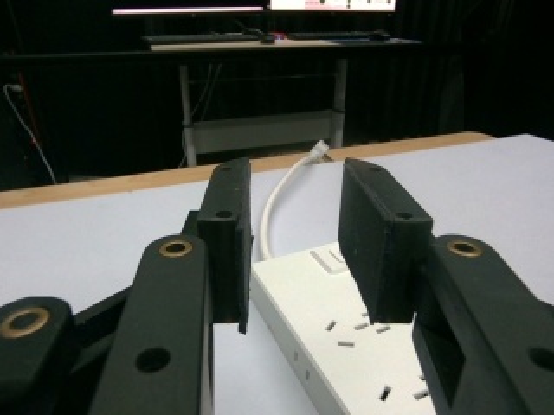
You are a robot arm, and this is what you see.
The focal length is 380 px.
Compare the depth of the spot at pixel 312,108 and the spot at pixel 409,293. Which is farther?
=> The farther one is the spot at pixel 312,108.
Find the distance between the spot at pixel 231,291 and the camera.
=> The spot at pixel 231,291 sits about 0.09 metres away.
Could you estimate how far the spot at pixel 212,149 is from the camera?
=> 1.89 metres from the camera.
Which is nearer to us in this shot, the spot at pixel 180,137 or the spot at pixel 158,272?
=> The spot at pixel 158,272 is nearer the lens.
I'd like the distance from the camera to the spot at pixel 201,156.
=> About 1.93 metres.
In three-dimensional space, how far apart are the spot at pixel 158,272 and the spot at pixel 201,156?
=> About 1.92 metres, straight-line.
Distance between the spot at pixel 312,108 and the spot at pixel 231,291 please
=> Estimated: 2.27 metres.
